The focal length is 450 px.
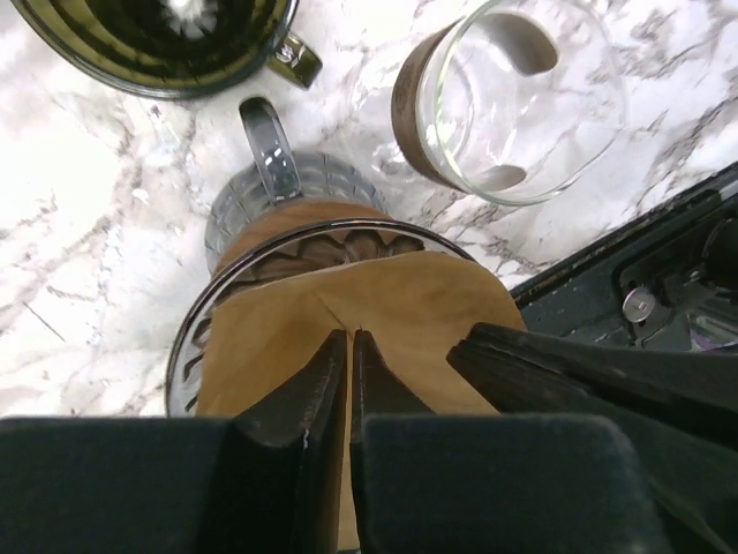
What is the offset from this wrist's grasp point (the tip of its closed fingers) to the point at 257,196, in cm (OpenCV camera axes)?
(-5.2, -6.2, 8.0)

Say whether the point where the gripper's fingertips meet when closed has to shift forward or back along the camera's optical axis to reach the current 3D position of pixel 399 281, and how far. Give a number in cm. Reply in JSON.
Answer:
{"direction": "back", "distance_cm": 3.0}

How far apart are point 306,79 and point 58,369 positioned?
0.761ft

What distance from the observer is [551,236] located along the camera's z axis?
0.334 m

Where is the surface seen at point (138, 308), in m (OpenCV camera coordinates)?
(-0.144, 0.016, 0.277)

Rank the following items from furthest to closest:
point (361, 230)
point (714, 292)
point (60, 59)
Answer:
point (714, 292), point (60, 59), point (361, 230)

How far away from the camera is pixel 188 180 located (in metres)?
0.261

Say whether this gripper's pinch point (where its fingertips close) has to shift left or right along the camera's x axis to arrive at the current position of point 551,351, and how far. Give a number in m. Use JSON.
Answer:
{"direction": "right", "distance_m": 0.052}

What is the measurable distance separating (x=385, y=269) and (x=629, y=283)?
31.4 centimetres

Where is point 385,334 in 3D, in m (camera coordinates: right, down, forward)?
(0.004, 0.014, 0.127)

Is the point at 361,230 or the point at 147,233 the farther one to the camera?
the point at 147,233

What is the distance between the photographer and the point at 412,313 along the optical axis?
0.125 meters

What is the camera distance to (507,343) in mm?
124

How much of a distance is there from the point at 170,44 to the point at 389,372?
0.222 metres

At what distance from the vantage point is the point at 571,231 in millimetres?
336

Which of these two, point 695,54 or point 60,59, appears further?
point 695,54

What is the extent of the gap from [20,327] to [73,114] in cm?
12.8

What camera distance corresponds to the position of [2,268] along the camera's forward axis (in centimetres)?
25.2

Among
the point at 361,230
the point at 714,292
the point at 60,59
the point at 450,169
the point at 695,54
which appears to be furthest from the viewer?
the point at 714,292

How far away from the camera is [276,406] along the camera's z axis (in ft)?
0.274

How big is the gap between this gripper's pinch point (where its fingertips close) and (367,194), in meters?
0.122

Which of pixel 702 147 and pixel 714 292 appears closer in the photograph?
pixel 702 147

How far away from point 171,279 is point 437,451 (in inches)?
10.88

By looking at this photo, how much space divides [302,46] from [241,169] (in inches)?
3.79

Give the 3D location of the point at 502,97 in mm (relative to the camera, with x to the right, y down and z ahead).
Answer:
(84, -120, 292)

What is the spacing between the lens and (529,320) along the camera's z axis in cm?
35.2

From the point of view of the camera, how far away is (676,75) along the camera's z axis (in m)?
0.318
